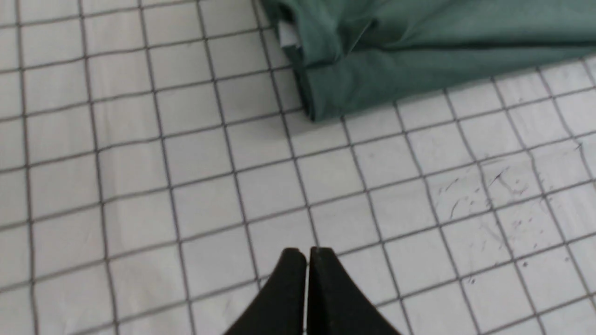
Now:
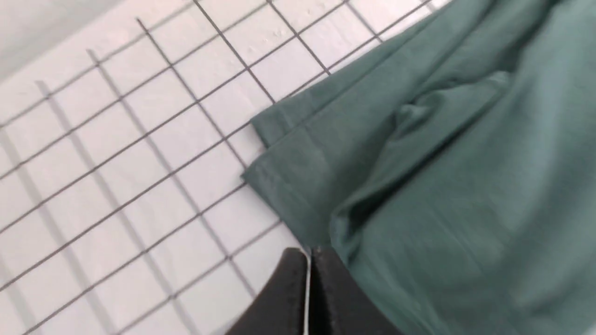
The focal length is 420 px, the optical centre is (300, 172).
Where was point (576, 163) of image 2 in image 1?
out of view
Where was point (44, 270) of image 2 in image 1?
out of view
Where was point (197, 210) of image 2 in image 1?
out of view
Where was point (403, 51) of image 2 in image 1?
out of view
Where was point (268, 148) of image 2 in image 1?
out of view
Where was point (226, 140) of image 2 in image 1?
out of view
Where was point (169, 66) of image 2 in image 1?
out of view
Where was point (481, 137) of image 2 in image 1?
out of view
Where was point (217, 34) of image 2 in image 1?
out of view
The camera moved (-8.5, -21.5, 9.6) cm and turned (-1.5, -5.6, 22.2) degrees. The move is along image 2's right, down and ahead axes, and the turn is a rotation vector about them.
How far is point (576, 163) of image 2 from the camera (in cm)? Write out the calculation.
In image 1: out of view, so can't triangulate
Depth ≈ 25.5 cm
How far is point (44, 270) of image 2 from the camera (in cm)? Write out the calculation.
In image 1: out of view, so can't triangulate
Depth ≈ 31.3 cm
